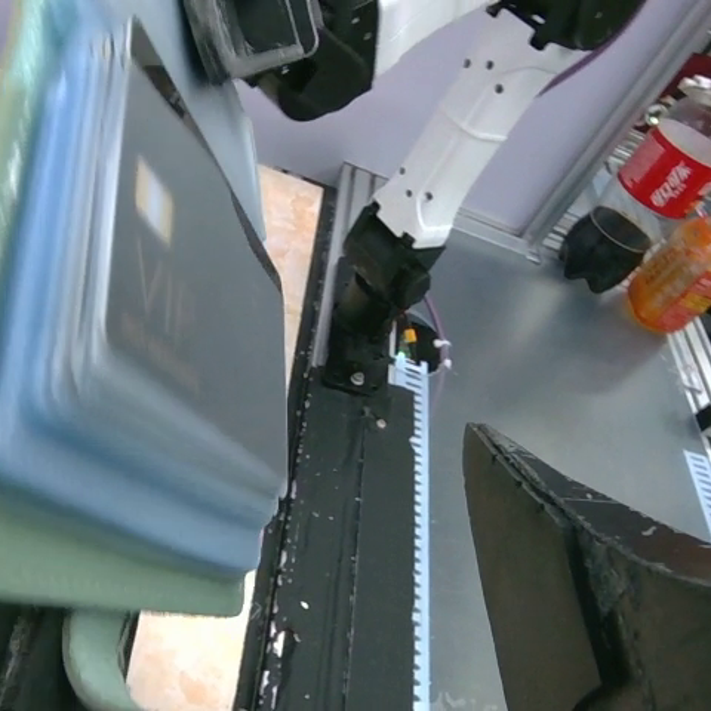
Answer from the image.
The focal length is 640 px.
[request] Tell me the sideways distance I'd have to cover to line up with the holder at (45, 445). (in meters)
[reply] left by 0.025
